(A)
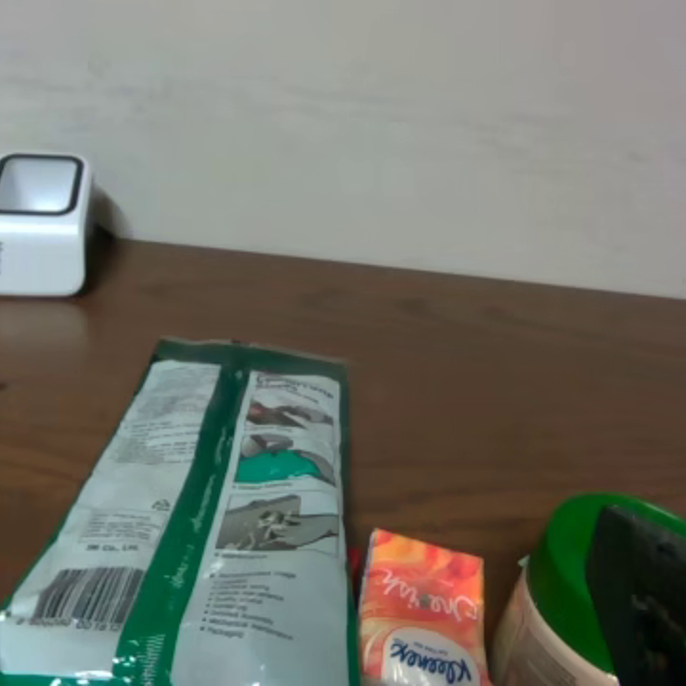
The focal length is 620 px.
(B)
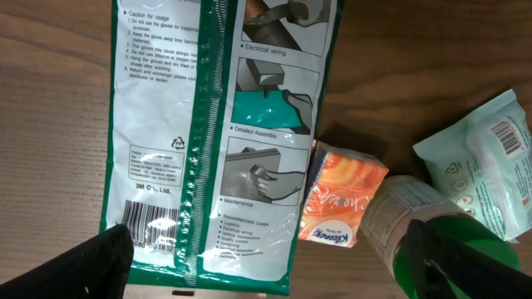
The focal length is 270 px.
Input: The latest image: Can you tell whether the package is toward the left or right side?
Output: right
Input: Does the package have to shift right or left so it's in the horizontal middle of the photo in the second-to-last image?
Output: right
